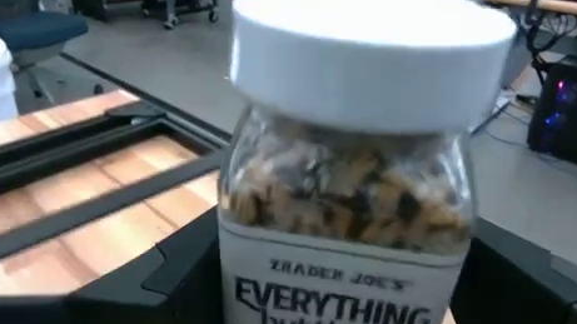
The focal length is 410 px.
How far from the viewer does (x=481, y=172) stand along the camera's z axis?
1.920 meters

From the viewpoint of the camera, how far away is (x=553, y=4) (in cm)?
167.8

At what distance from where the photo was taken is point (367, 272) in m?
0.067

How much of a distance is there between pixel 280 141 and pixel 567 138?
238.7cm

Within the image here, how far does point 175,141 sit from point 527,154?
2083 millimetres

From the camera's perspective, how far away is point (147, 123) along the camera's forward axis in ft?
1.761

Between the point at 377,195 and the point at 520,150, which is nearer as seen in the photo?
the point at 377,195

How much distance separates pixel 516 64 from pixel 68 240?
102.28 inches

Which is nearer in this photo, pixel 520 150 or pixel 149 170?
pixel 149 170

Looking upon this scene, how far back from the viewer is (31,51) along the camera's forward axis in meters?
2.066

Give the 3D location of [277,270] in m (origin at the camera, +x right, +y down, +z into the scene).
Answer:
(-0.002, 0.019, 0.070)

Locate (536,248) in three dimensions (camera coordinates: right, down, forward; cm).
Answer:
(4.7, 1.6, 7.6)

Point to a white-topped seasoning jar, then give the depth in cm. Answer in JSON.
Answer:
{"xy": [352, 156], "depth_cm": 6.2}

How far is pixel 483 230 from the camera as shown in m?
0.084

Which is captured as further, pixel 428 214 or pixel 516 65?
pixel 516 65

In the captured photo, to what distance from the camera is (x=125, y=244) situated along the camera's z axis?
0.369 m

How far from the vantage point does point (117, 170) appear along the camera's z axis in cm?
47.0
